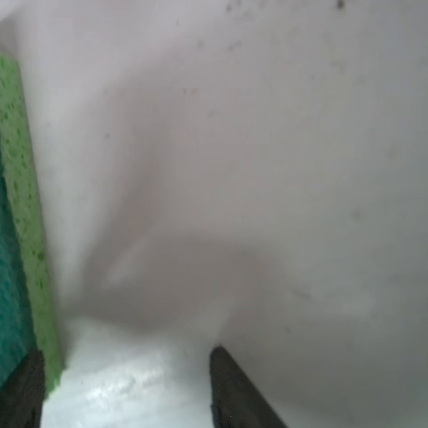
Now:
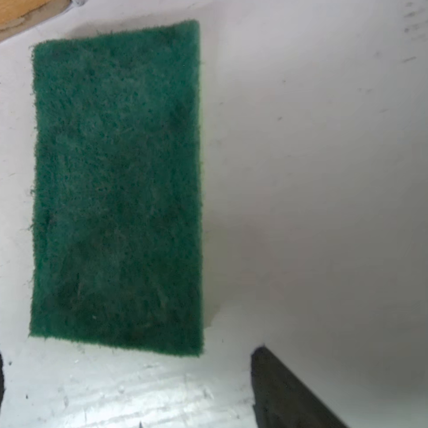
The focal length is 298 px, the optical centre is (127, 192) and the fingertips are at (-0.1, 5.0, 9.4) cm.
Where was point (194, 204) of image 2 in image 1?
[0, 259]
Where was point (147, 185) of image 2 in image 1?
out of view
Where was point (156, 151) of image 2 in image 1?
out of view
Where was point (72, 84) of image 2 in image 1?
out of view
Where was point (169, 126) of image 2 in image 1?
out of view
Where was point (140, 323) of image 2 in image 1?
out of view
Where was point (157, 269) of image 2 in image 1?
out of view
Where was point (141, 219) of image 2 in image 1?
out of view
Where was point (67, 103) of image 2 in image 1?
out of view
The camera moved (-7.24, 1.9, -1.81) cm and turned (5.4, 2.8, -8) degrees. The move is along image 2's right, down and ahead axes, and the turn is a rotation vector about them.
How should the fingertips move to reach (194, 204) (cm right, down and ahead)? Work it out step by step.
In image 1: (0, 259)
Lens distortion: small
Corrected for the turn = (0, 259) rotated by (-5.4, -2.8, 8) degrees = (-31, 271)
Parallax in x = -31 - 194 = -225 px
Pixels from centre = -31 - 127 = -158 px
Depth = (focal length * move right - pixels from centre * move ahead) / parallax = (298 * (-7.24) - (-158) * (-1.81)) / (-225) = (-2157.52 - 285.98) / (-225) = -2443.5 / (-225) = 10.9 cm
Right of the camera = (x - centre x) * depth / focal length = (194 - 127) * 10.9 / 298 = 2.5 cm
Down from the camera = (y - centre y) * depth / focal length = (204 - 192) * 10.9 / 298 = 0.4 cm
Offset = (right, down, depth) - fingertips = (2.5, 0.4, 10.9) - (-0.1, 5.0, 9.4) = (2.6, -4.6, 1.5) cm
Would closing now pinch that exact spot? no
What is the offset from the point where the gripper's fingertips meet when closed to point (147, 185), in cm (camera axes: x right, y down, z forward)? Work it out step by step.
In image 1: out of view, so can't triangulate
Depth by eye ~ 11.6 cm
Right of the camera = (x - centre x) * depth / focal length = (147 - 127) * 11.6 / 298 = 0.8 cm
Down from the camera = (y - centre y) * depth / focal length = (185 - 192) * 11.6 / 298 = -0.3 cm
Offset = (right, down, depth) - fingertips = (0.8, -0.3, 11.6) - (-0.1, 5.0, 9.4) = (0.9, -5.3, 2.2) cm
Would closing now pinch that exact spot? no
